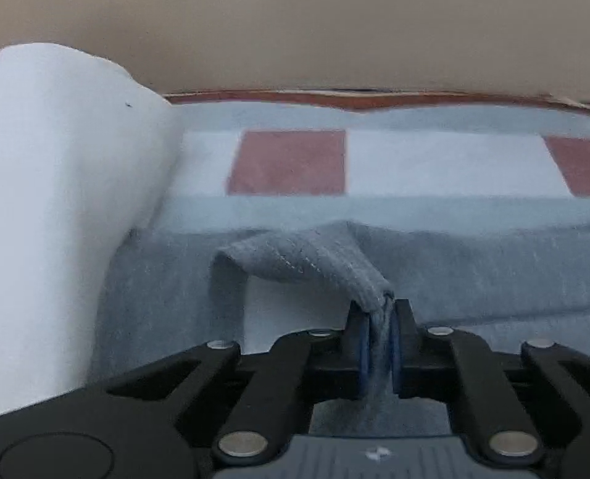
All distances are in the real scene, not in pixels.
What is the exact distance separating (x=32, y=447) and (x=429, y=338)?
0.295 ft

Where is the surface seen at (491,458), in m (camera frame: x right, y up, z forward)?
(0.027, -0.032, 0.056)

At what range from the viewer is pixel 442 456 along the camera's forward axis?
0.194 ft

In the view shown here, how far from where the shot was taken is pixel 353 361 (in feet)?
0.345

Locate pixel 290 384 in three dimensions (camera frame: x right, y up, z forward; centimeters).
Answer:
(-0.1, -2.8, 8.6)

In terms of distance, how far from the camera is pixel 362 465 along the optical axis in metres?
0.060

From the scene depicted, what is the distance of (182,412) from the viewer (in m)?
0.073

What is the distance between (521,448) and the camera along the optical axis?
5.7 centimetres

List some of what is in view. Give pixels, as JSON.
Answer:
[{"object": "grey garment", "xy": [585, 289]}, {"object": "mat", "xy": [442, 162]}]

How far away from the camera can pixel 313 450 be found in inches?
2.52

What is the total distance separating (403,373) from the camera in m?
0.100

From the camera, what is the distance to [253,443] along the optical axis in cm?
6.5
